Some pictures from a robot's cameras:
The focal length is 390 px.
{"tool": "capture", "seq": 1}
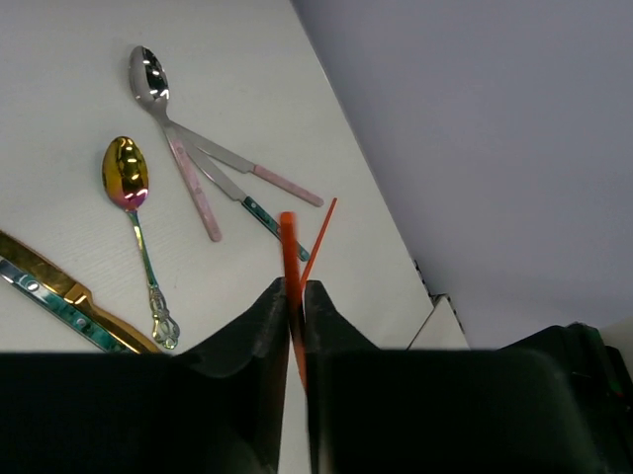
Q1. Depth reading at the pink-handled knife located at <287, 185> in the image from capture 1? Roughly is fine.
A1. Approximately 20 in

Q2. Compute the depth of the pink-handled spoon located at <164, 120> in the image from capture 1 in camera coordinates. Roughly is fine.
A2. Approximately 16 in

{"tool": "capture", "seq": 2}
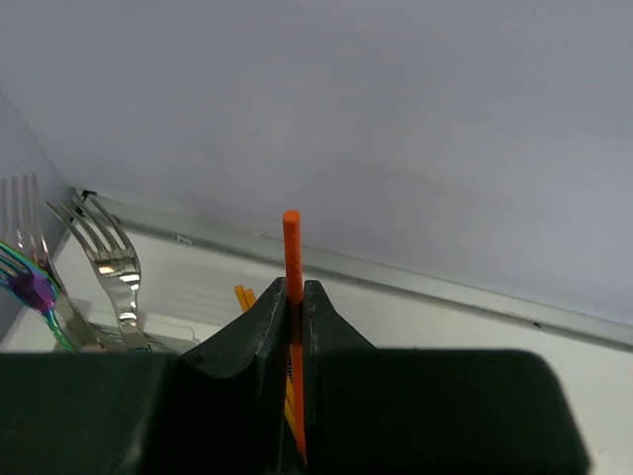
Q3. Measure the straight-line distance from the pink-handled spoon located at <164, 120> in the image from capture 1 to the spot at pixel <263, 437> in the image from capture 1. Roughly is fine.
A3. Approximately 15 in

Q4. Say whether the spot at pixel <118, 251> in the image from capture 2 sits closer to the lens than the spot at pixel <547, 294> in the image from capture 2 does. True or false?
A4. True

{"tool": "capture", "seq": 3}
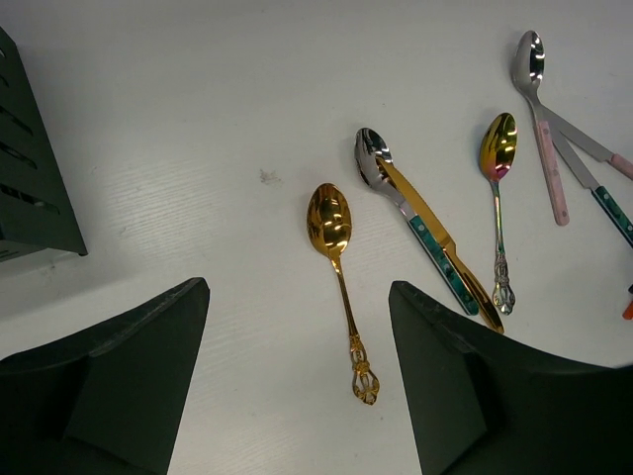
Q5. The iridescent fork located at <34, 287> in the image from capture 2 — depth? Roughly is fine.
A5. Approximately 7 in

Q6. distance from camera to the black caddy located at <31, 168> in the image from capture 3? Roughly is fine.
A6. Approximately 10 in

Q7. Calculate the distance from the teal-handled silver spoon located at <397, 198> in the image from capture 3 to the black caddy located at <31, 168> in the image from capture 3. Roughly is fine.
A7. Approximately 12 in

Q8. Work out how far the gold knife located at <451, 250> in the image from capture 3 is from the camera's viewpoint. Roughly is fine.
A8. Approximately 15 in

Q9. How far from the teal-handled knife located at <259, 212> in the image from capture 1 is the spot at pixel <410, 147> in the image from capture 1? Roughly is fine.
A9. Approximately 12 in

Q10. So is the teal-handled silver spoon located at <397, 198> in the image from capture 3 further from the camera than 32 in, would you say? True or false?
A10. False

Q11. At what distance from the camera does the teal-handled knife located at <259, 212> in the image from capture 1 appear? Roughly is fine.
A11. Approximately 18 in

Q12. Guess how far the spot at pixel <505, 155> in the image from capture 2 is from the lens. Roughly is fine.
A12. Approximately 10 in

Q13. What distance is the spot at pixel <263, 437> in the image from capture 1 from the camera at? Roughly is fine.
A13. Approximately 4 in

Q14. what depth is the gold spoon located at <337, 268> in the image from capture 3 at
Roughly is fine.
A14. Approximately 14 in

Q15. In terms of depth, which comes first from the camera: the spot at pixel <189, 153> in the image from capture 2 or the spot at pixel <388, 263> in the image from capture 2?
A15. The spot at pixel <189, 153> in the image from capture 2

